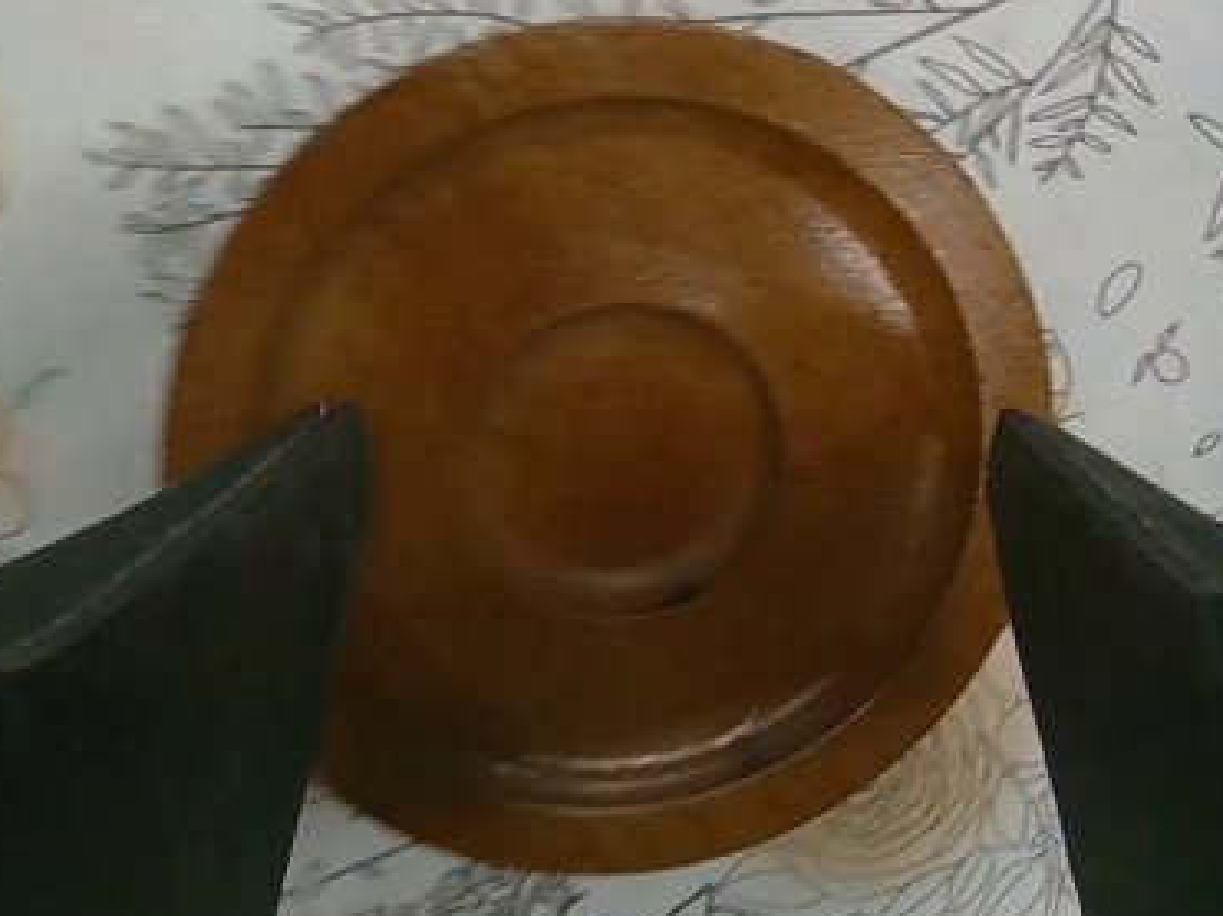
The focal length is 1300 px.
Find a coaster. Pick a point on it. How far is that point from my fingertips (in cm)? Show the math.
Where the fingertips would meet: pixel (677, 445), depth ≈ 14.9 cm
Coaster: pixel (674, 324), depth ≈ 15.9 cm
Ahead = object depth − fingertip depth = 15.9 − 14.9 = 1.0 cm
Right of the fingertips ≈ -0.1 cm
Down from the fingertips ≈ -1.4 cm
Distance = √(ahead² + right² + down²) = √(1.0² + (-0.1)² + (-1.4)²) = 1.7 cm
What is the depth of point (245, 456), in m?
0.13
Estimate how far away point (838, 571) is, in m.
0.17
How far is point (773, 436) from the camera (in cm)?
16.4
